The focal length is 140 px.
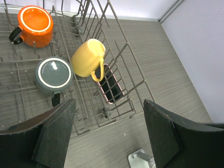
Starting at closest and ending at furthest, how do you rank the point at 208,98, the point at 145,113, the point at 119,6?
the point at 145,113 < the point at 119,6 < the point at 208,98

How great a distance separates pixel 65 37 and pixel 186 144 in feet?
1.715

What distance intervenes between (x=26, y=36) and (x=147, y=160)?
0.479m

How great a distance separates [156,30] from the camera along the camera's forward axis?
2.628ft

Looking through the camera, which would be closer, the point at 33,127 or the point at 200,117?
the point at 33,127

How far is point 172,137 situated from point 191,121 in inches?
0.66

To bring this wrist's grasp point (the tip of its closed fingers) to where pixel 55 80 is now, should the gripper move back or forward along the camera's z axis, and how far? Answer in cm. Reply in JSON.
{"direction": "forward", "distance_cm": 16.2}

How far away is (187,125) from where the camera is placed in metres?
0.075

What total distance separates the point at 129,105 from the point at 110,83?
11.0 centimetres

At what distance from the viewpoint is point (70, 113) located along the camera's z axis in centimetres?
12.9

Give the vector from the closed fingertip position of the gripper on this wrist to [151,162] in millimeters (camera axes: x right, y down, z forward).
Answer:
(109, 191, 218)

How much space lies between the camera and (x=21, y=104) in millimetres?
373

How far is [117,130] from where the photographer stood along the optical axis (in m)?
0.466

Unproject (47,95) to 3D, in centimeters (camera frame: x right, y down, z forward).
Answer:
(-19.6, 3.2, 41.1)

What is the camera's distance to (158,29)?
2.681 ft

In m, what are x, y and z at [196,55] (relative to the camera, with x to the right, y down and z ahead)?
(0.465, -0.159, 0.749)

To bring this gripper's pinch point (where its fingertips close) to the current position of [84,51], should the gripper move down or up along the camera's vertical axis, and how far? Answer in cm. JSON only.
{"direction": "up", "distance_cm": 10.5}

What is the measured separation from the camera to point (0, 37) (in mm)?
411

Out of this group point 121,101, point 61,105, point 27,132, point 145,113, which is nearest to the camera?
point 27,132

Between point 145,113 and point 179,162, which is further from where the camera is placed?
point 145,113

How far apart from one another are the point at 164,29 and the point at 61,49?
2.296 ft

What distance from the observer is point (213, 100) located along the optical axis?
721mm

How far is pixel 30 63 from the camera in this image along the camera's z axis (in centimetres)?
42.1

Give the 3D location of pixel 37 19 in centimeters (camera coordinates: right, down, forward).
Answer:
(-19.9, -17.4, 35.9)

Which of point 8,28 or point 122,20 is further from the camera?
point 122,20

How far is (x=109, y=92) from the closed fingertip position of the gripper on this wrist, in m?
0.348

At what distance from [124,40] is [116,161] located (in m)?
0.506
